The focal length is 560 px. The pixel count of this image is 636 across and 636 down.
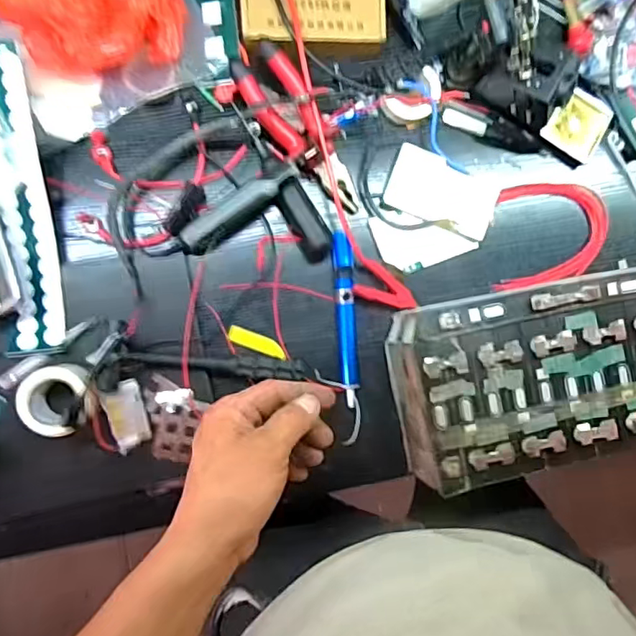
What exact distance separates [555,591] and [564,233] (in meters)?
0.425

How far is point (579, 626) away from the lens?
1.127 ft

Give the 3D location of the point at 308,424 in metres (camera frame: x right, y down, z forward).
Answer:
(-0.006, 0.077, 0.406)

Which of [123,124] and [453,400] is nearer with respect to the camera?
[453,400]

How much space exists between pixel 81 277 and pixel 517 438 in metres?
0.467

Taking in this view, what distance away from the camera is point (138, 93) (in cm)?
57.6

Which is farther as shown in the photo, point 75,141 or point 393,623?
point 75,141

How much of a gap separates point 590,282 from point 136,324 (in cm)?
45.2

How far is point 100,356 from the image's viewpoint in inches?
20.92

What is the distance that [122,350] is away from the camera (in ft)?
1.786

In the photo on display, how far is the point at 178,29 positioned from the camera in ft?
1.806

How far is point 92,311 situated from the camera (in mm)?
596

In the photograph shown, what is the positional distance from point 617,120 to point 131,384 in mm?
624

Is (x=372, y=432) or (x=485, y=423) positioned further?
(x=372, y=432)

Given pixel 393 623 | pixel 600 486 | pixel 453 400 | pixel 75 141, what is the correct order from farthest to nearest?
1. pixel 600 486
2. pixel 75 141
3. pixel 453 400
4. pixel 393 623

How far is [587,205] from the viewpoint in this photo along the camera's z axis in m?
0.644

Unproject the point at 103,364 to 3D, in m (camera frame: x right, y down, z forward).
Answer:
(-0.199, 0.043, 0.532)

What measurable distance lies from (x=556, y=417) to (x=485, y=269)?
0.187 meters

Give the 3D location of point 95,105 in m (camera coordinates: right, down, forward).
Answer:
(-0.231, -0.222, 0.595)

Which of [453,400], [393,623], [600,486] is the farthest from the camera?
[600,486]

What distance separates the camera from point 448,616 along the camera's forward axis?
0.326 meters

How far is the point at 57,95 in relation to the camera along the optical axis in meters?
0.574

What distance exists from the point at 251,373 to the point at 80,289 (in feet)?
0.638
